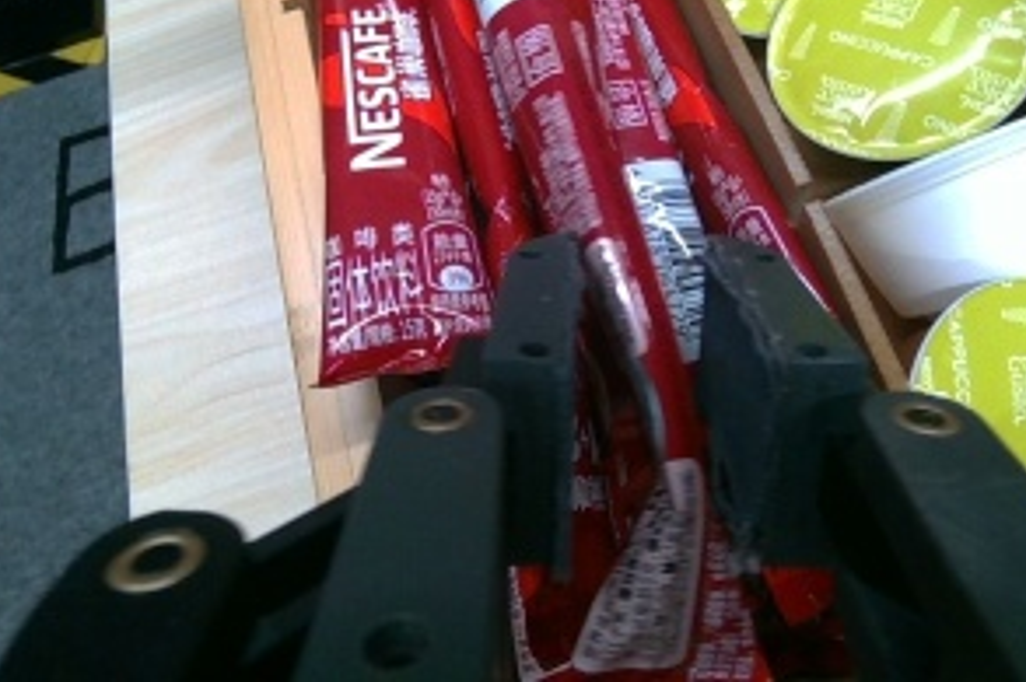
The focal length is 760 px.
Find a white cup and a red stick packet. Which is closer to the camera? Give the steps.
White cup: pixel (978, 218), depth ≈ 13.3 cm
Red stick packet: pixel (404, 267), depth ≈ 10.7 cm
Depths: 10.7 < 13.3
Closer to the camera: red stick packet
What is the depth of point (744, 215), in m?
0.12
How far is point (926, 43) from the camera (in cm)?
15.1
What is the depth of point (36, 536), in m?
0.83
